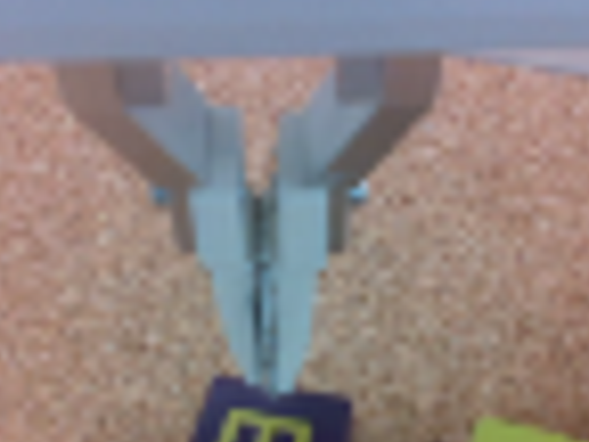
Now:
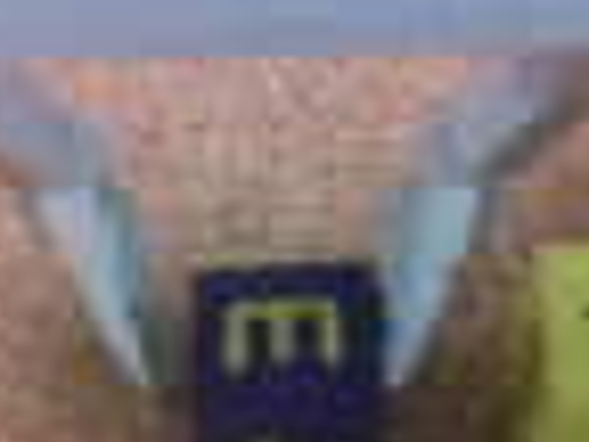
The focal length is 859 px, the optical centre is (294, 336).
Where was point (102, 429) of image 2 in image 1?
out of view
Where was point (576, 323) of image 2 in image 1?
out of view
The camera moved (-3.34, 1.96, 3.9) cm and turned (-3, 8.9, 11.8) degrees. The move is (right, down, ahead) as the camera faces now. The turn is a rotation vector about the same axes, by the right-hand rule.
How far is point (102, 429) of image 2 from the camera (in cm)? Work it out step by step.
Match in image 1: out of view, so can't triangulate
Depth ≈ 18.5 cm
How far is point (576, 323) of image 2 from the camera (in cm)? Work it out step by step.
Match in image 1: out of view, so can't triangulate
Depth ≈ 15.4 cm
